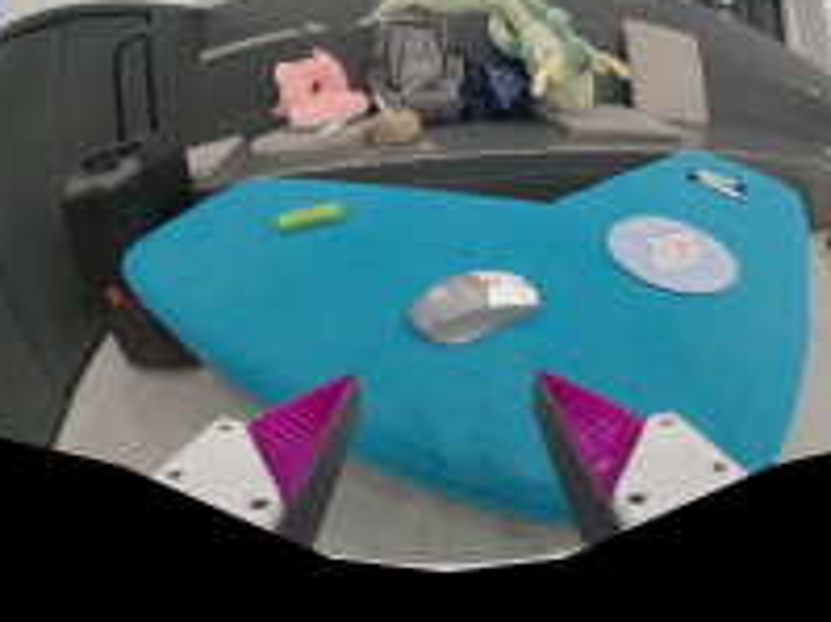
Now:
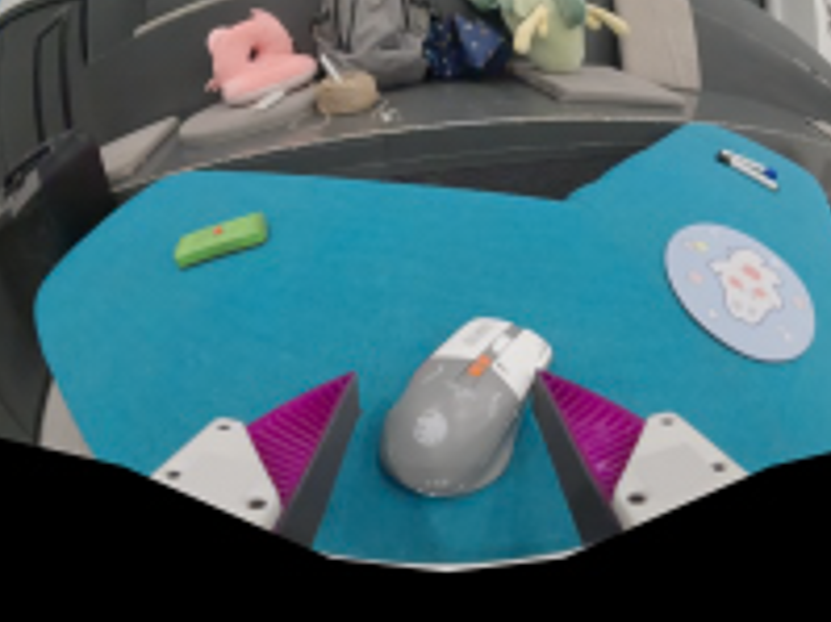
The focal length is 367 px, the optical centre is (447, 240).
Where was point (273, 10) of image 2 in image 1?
[332, 52]
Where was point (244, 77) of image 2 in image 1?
[308, 107]
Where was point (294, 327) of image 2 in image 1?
[368, 259]
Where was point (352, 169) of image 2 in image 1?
[401, 185]
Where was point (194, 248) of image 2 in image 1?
[292, 219]
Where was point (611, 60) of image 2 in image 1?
[623, 99]
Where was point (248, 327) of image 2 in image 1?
[337, 259]
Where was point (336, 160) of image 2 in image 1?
[388, 178]
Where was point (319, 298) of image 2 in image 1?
[384, 246]
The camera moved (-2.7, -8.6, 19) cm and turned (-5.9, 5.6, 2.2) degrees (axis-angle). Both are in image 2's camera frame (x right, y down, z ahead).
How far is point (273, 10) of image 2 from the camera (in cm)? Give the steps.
Same point in image 1: (332, 52)
Lens distortion: too large to triangulate
Depth ≈ 88.8 cm
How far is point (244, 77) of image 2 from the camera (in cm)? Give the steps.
Same point in image 1: (308, 107)
Lens distortion: too large to triangulate
Depth ≈ 83.1 cm
